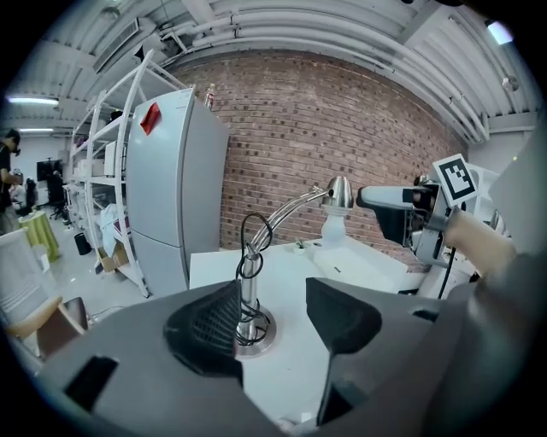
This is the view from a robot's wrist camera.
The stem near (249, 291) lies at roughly 8 in from the camera.
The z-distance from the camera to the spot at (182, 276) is 27 in.
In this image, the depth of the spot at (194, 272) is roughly 17 in.
